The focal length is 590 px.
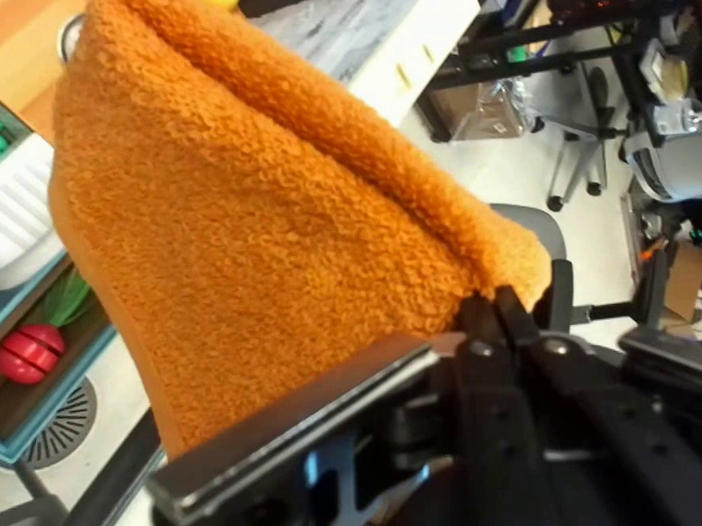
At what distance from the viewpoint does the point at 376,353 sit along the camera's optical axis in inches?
4.59

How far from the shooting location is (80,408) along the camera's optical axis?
1165 millimetres

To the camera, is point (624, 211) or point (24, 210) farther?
point (624, 211)

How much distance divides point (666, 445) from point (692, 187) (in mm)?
2206

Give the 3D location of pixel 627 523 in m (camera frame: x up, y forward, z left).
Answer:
(-0.036, 0.077, -0.038)

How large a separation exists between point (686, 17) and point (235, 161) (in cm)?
141.5

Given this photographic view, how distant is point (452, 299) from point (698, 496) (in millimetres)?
86

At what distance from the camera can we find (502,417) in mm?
91

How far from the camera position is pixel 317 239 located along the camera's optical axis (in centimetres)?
15.8

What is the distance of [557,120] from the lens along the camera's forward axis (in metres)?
2.234

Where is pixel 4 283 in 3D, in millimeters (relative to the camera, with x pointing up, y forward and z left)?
(-18, 533, 298)

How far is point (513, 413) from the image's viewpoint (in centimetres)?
9.2

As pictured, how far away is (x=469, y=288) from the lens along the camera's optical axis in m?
0.154

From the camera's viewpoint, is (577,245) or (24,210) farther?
(577,245)

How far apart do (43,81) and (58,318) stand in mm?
288

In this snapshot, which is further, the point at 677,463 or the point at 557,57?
the point at 557,57

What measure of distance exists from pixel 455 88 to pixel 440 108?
8.0cm

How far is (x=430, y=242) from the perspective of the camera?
15.6cm

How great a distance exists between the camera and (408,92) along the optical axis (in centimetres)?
45.4

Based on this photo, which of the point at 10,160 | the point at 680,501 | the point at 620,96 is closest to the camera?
the point at 680,501

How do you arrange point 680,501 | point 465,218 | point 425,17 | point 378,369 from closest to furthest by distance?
1. point 680,501
2. point 378,369
3. point 465,218
4. point 425,17

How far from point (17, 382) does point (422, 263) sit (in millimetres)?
580

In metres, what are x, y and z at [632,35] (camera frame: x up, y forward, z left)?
(0.510, 1.270, -0.631)
